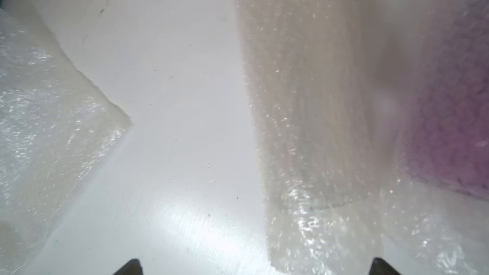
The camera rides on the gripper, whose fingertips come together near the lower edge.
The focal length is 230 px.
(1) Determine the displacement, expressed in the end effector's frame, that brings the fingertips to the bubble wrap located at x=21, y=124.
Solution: 0.311 meters to the left / 0.024 meters down / 0.220 meters forward
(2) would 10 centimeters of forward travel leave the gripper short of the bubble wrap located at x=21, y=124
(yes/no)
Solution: yes
